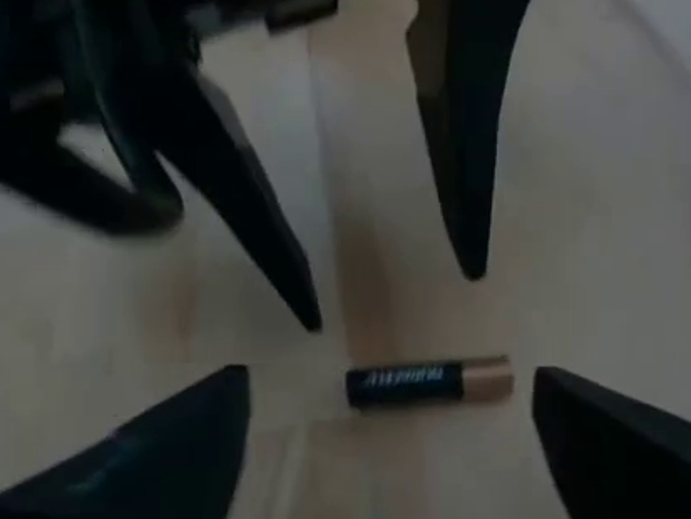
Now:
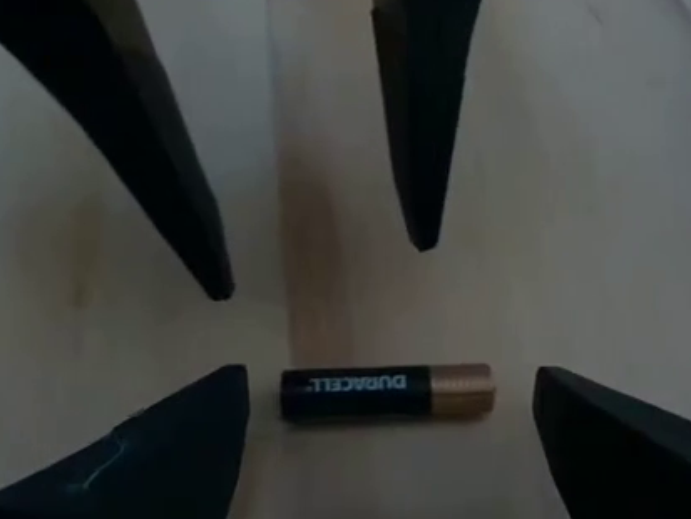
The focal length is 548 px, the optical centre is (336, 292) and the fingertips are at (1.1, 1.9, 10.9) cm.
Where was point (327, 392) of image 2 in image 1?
[380, 385]
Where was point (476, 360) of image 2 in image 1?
[502, 353]
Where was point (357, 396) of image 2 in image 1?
[403, 386]
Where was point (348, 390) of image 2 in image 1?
[397, 383]
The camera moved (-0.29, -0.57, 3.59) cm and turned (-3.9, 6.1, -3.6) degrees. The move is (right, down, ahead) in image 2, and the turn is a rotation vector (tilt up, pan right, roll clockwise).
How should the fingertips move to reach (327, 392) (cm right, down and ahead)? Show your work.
In image 1: (380, 385)
Lens distortion: small
Without the rotation = (380, 385) rotated by (3.9, -6.1, 3.6) degrees = (317, 348)
Parallax in y = 348 - 392 = -44 px
Pixels from centre = 348 - 292 = 56 px
Depth = (focal length · move down - pixels from centre · move ahead) / parallax = (548 · (-0.57) - 56 · 3.59) / (-44) = (-312.36 - 201.04) / (-44) = -513.4 / (-44) = 11.7 cm
Right of the camera = (x - centre x) · depth / focal length = (327 - 336) · 11.7 / 548 = -0.2 cm
Down from the camera = (y - centre y) · depth / focal length = (392 - 292) · 11.7 / 548 = 2.1 cm
From the fingertips = (right, down, depth) - fingertips = (-0.2, 2.1, 11.7) - (1.1, 1.9, 10.9) = (-1.3, 0.2, 0.8) cm
Between the fingers? maybe
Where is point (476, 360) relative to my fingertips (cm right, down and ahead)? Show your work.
In image 1: (502, 353)
Lens distortion: small
Without the rotation = (502, 353) rotated by (3.9, -6.1, 3.6) degrees = (436, 323)
Parallax in x = 436 - 476 = -40 px
Pixels from centre = 436 - 336 = 100 px
Depth = (focal length · move right - pixels from centre · move ahead) / parallax = (548 · (-0.29) - 100 · 3.59) / (-40) = (-158.92 - 359) / (-40) = -517.92 / (-40) = 12.9 cm
Right of the camera = (x - centre x) · depth / focal length = (476 - 336) · 12.9 / 548 = 3.3 cm
Down from the camera = (y - centre y) · depth / focal length = (360 - 292) · 12.9 / 548 = 1.6 cm
From the fingertips = (right, down, depth) - fingertips = (3.3, 1.6, 12.9) - (1.1, 1.9, 10.9) = (2.2, -0.3, 2.0) cm
Between the fingers? no
